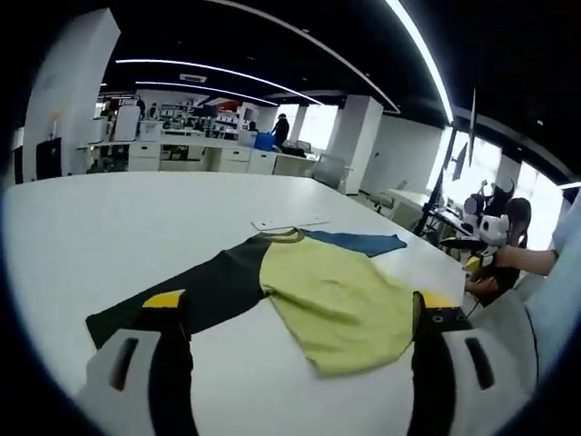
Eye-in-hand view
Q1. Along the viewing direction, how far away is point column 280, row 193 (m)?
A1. That's 0.882 m.

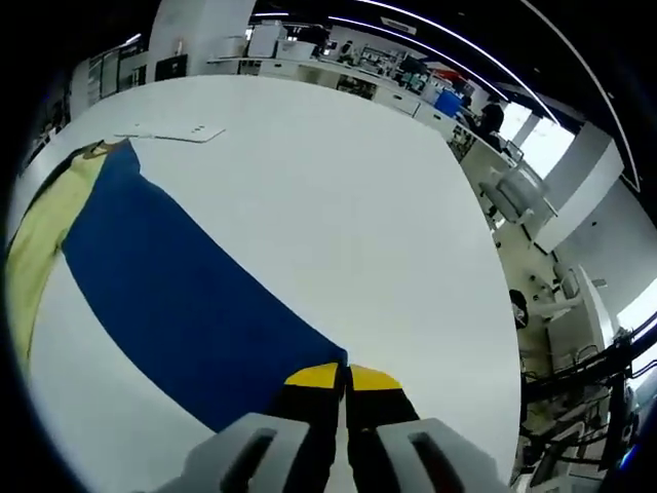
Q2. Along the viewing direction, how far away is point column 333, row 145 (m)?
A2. That's 0.276 m.

